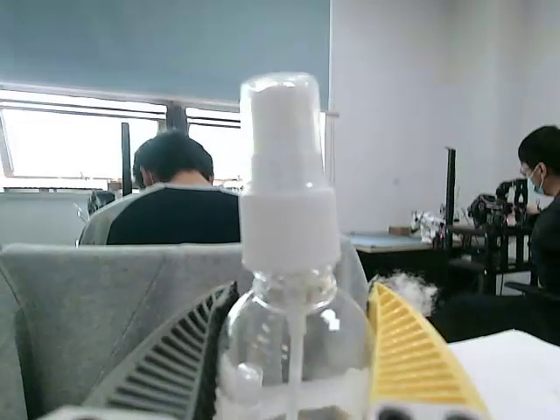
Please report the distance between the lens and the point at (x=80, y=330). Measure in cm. 47.8 centimetres
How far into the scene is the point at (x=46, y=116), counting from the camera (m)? 2.676 metres
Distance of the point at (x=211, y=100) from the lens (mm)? 2890 millimetres
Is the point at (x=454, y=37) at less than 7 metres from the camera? yes
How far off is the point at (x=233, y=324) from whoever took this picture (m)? 0.132 metres
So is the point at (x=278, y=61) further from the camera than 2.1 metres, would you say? yes
